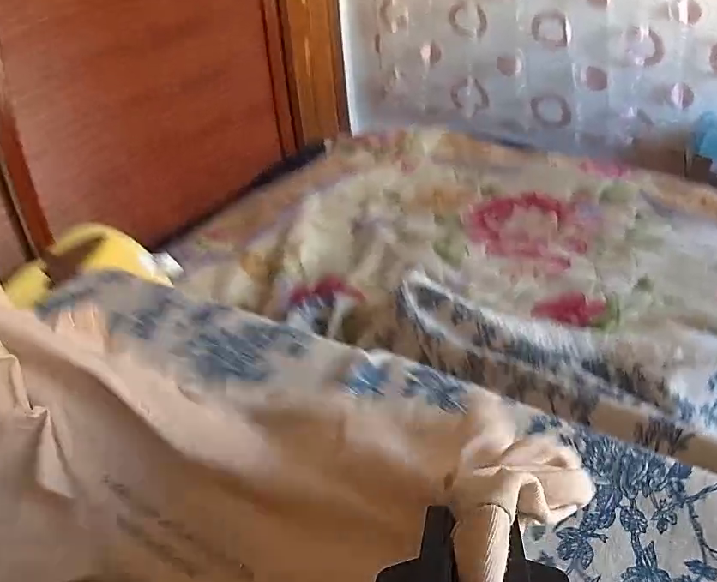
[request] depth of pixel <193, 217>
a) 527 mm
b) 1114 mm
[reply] b) 1114 mm
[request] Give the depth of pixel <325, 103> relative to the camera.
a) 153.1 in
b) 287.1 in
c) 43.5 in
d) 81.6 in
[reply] d) 81.6 in
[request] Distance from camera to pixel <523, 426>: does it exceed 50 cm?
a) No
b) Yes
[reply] a) No
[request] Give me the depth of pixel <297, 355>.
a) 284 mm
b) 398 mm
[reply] a) 284 mm
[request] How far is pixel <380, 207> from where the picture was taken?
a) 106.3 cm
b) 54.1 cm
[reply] a) 106.3 cm
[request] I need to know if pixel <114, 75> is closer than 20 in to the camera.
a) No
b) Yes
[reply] a) No
